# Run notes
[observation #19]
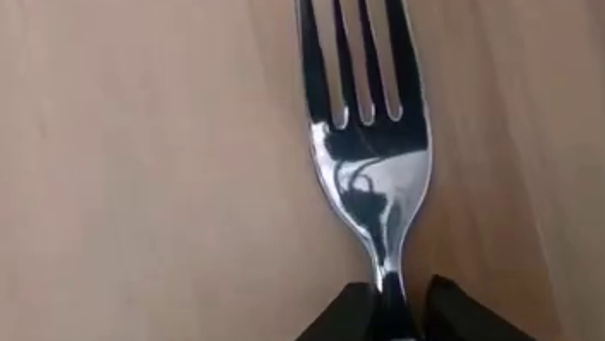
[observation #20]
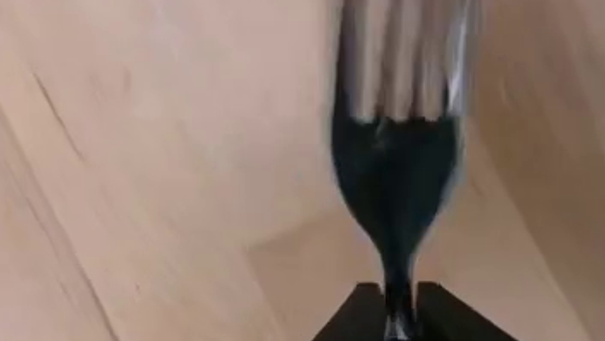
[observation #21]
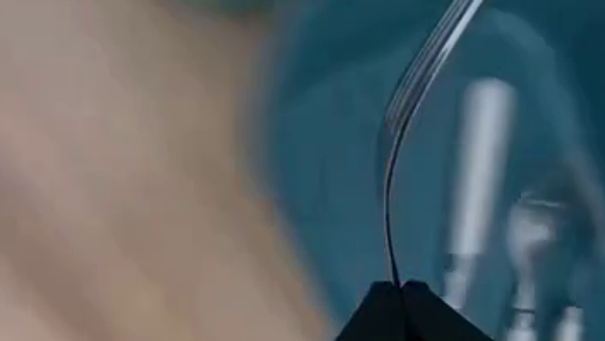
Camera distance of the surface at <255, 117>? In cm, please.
25
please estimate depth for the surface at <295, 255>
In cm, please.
25
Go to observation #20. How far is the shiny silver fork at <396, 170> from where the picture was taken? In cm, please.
11
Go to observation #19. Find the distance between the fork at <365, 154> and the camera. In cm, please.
10
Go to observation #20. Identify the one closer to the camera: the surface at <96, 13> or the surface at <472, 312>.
surface at <472, 312>
